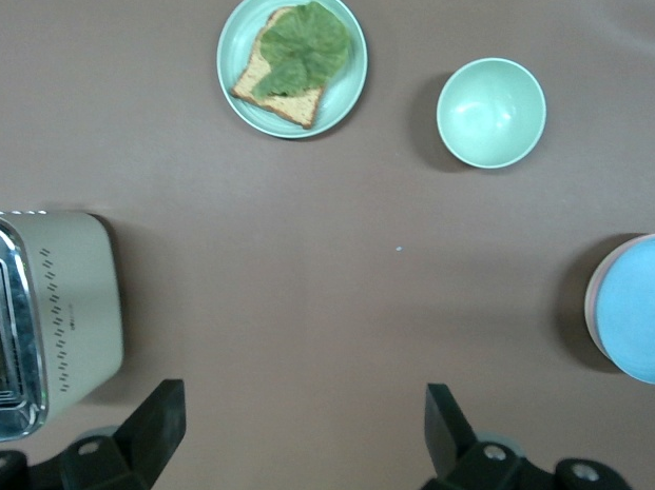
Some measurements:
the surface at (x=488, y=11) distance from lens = 21.5 inches.
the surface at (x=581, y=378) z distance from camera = 22.9 inches.
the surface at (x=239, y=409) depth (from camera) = 23.9 inches.
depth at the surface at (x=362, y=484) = 24.0 inches.
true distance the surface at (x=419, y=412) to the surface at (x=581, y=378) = 9.4 inches.
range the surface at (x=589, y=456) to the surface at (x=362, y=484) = 13.3 inches.
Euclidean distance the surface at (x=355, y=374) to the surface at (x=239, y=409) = 7.2 inches.
